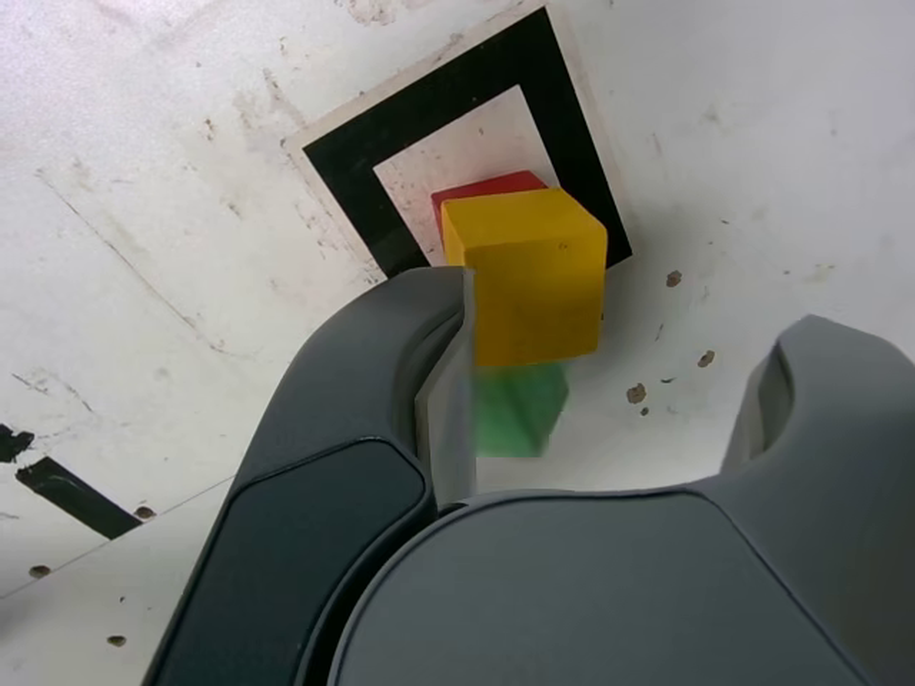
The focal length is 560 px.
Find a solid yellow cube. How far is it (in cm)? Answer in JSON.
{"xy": [535, 249], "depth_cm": 14.8}
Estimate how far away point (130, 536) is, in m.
0.276
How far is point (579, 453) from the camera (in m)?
0.304
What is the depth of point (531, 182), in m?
0.213
